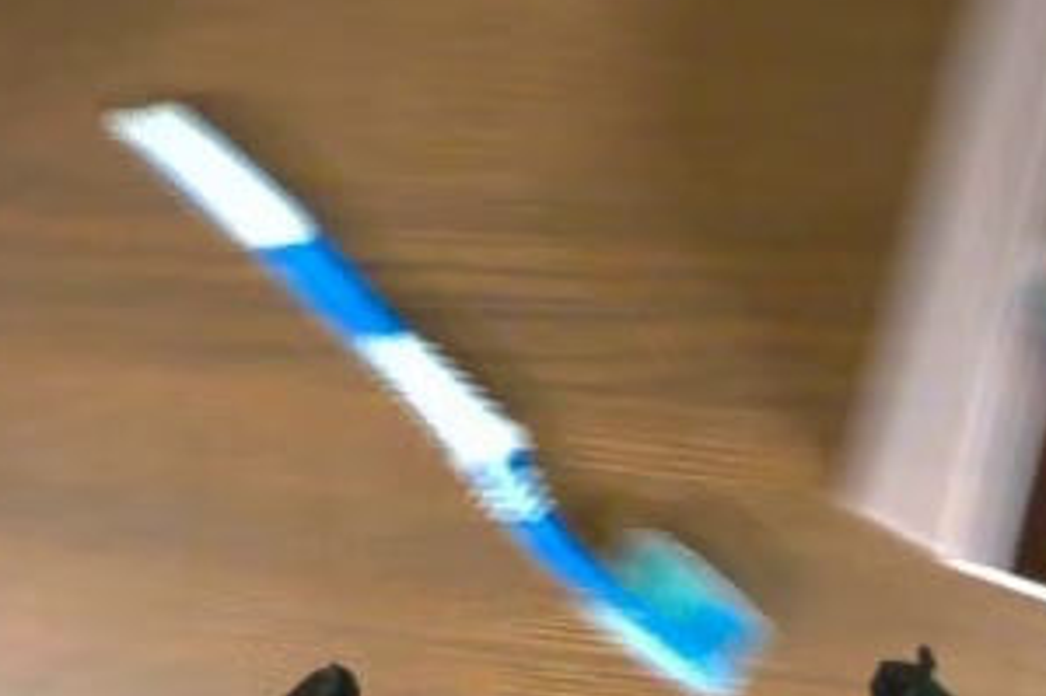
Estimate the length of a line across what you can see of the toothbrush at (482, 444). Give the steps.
Physical size: about 20.3 cm
Edges: (109, 114), (743, 674)
Size in the image = sqrt((743 - 109)^2 + (674 - 114)^2) = 846 px
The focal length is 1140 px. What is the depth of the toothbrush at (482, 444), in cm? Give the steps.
Depth = focal length * physical size / size in the image = 1140 * 20.3 / 846 = 27.4 cm
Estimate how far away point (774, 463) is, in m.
0.268
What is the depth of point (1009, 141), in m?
0.250
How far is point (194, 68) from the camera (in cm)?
27.7
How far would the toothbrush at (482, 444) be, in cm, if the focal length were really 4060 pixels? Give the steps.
Depth = focal length * physical size / size in the image = 4060 * 20.3 / 846 = 97.4 cm
